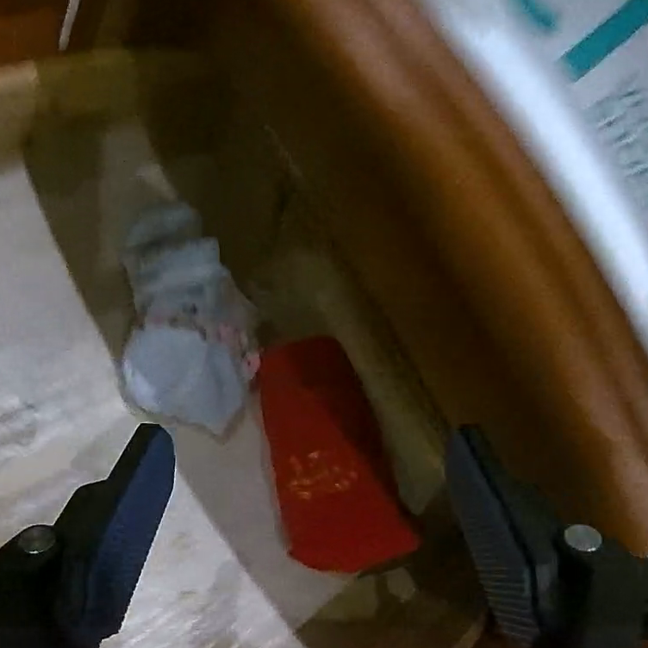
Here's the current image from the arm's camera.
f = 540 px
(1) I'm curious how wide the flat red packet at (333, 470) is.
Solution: Roughly 2.4 in.
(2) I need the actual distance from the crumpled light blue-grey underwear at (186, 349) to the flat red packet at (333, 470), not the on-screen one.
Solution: It's about 3.6 in.
